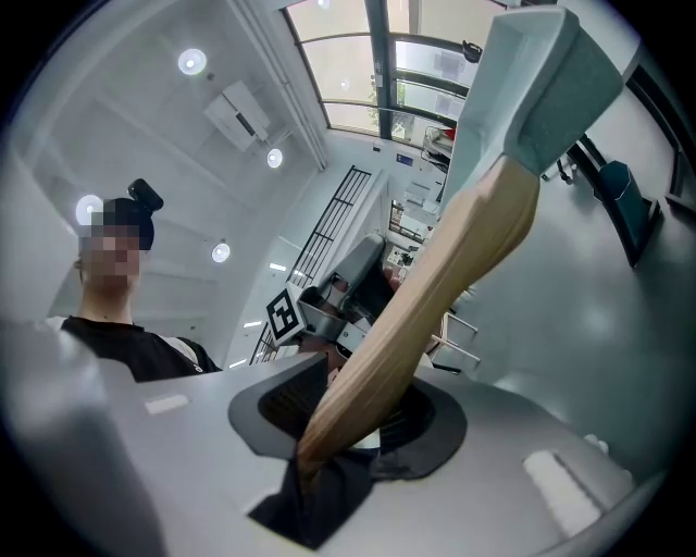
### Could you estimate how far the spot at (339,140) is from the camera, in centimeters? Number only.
393.6

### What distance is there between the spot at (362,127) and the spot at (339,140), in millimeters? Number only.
748

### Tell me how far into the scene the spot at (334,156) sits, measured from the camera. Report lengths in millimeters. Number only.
4648

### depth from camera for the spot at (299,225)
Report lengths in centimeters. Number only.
499.6

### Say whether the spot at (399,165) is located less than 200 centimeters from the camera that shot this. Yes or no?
no

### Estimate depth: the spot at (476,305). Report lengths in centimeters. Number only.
145.3

